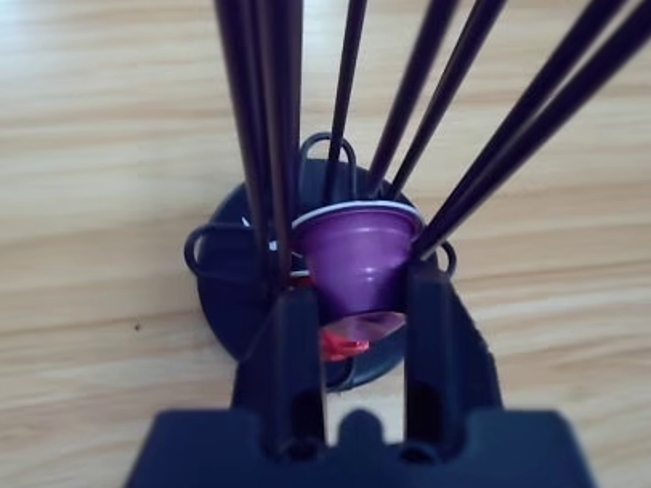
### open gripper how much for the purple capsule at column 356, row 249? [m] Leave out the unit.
0.027

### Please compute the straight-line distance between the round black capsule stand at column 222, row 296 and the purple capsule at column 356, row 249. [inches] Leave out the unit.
4.4

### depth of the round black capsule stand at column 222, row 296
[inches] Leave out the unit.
8.5

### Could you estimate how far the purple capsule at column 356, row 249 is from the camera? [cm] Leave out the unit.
12.1

